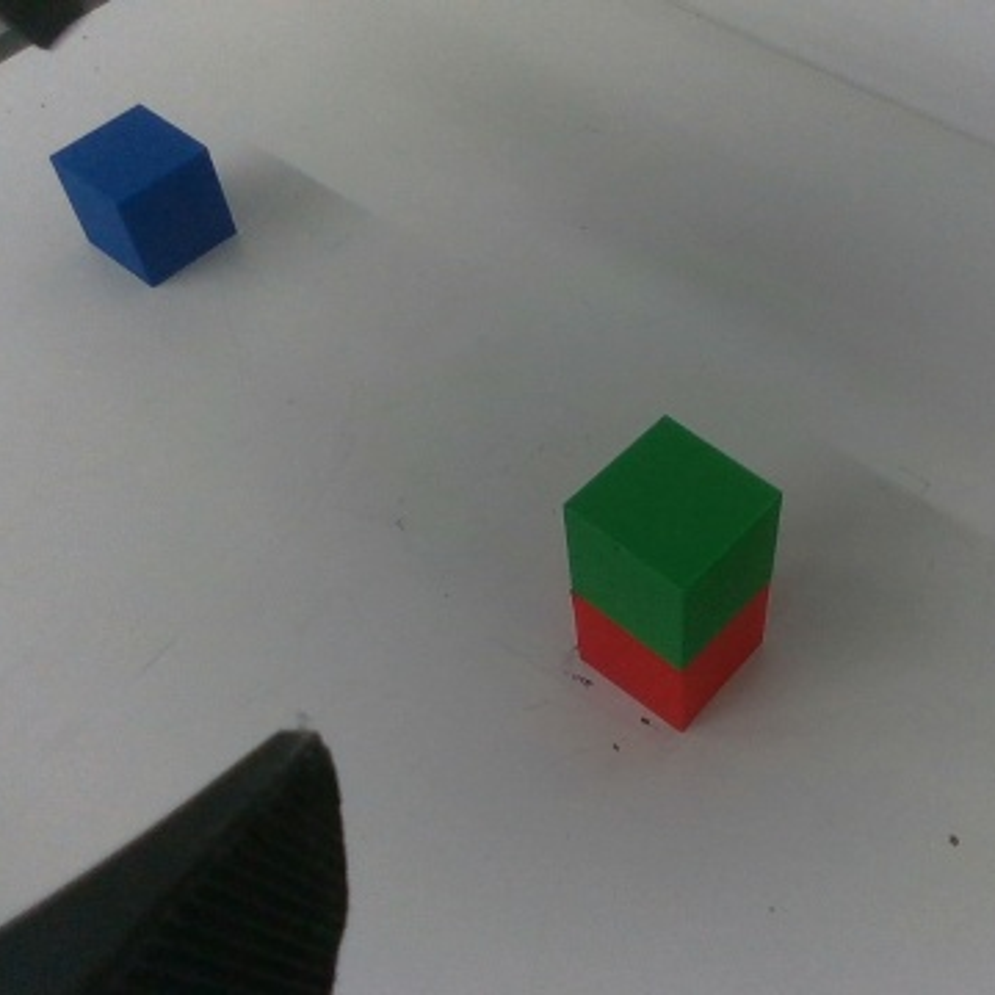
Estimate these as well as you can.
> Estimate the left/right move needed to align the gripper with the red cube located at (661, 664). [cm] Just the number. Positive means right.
-0.3
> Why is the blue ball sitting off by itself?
It's a cube, not a ball; why it's apart isn't clear.
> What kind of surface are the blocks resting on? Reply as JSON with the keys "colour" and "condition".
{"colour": "white or light grey", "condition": "mostly smooth, with a few dark specks and faint marks"}
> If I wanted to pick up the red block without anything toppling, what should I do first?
Lift off the green block
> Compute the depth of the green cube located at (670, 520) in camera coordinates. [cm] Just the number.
38.7
